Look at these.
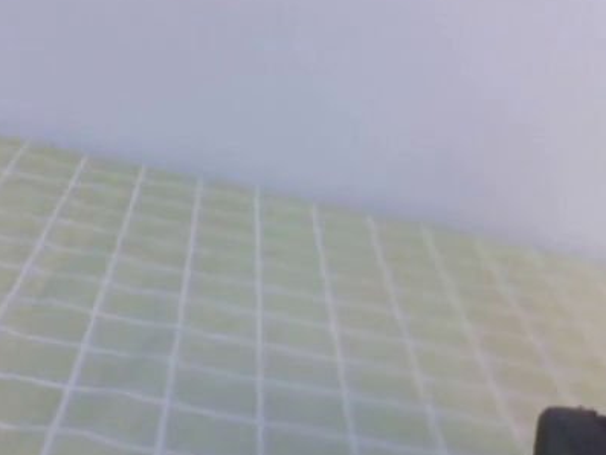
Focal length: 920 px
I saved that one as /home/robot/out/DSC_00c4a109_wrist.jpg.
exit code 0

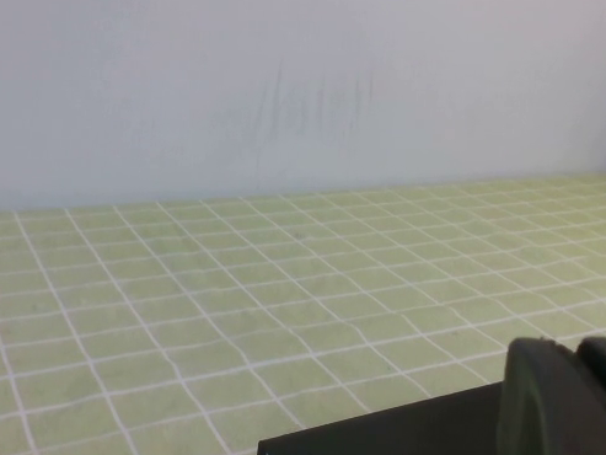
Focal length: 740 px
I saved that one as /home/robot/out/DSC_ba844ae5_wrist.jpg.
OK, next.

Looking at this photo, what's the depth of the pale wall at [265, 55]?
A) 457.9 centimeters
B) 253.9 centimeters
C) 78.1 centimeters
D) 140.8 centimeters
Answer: C
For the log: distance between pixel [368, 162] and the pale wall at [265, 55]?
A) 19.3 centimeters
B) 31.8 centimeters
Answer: A
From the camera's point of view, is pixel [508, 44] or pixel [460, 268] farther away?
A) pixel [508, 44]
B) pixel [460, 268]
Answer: A
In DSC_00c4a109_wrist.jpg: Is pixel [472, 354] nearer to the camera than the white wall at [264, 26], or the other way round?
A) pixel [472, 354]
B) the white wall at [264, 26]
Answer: A
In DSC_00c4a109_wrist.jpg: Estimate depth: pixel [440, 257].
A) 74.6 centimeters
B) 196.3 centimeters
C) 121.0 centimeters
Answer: A
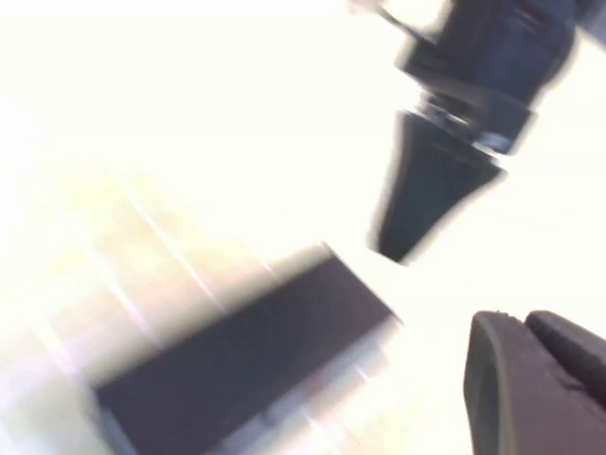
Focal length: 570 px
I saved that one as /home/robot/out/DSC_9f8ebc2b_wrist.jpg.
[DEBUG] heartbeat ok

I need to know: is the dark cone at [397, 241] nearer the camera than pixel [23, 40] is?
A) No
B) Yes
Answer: B
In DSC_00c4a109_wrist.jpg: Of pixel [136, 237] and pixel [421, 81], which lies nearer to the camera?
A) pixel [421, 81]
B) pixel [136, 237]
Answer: B
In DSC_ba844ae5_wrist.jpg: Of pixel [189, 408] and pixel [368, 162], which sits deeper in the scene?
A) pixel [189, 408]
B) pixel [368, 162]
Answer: B
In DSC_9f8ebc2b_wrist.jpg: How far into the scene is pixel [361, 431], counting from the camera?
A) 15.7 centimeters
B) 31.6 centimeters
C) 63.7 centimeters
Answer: B
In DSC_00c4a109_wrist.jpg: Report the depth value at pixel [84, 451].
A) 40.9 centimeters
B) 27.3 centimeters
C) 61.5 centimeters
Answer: A
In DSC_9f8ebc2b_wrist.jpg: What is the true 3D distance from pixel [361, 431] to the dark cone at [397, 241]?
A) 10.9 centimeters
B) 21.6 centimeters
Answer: A
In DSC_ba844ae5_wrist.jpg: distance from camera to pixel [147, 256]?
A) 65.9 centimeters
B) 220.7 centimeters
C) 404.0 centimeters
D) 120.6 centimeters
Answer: A
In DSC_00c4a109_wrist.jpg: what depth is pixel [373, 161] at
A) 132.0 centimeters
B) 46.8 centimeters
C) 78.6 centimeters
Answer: C
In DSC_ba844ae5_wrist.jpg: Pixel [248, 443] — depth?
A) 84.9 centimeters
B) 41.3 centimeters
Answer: B
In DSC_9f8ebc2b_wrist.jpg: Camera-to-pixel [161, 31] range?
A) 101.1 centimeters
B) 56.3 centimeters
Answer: B
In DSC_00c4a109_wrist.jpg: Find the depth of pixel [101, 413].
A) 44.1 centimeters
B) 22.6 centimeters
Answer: A
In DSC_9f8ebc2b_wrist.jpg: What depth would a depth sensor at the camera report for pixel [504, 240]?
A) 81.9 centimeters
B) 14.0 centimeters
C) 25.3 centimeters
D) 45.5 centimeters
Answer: D
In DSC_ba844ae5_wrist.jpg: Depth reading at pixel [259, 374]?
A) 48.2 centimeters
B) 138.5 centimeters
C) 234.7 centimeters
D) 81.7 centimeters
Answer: A
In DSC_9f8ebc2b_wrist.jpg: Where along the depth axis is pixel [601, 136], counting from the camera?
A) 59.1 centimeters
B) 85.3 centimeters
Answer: A
